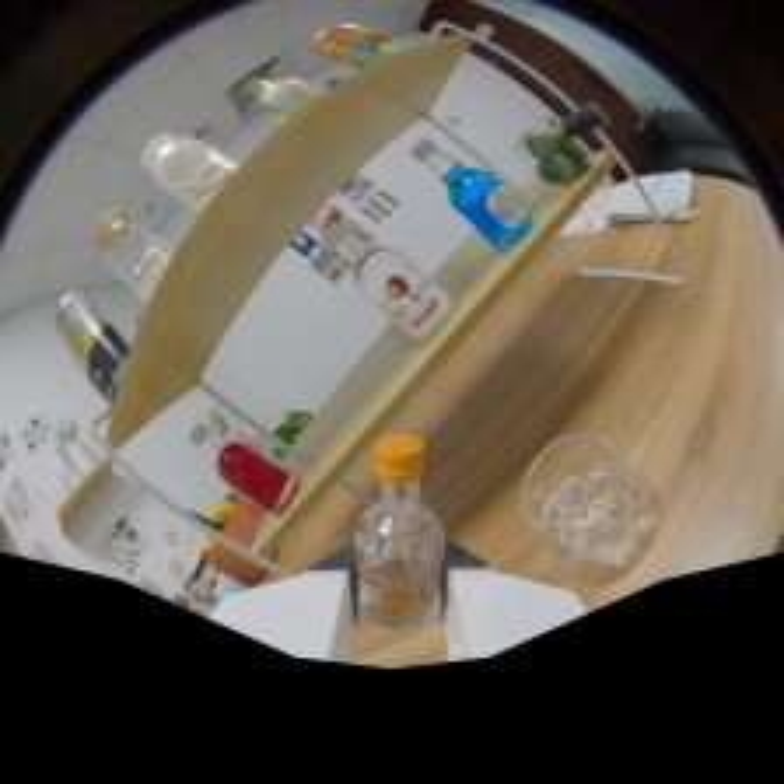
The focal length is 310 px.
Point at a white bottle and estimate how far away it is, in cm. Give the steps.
Pixel: (386, 278)
Edges: (364, 257), (440, 325)
Size in the image = √((440 − 364)² + (325 − 257)²) = 102 px
True size ≈ 6.4 cm
Distance from the camera = focal length × true size ÷ size in the image = 310 × 6.4 ÷ 102 = 19.5 cm
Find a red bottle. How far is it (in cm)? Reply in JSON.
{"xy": [250, 474], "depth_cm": 21.3}
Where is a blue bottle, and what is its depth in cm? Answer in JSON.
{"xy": [477, 194], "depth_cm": 16.4}
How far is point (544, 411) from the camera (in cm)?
29.2
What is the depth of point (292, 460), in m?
0.335
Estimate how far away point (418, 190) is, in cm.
171.3
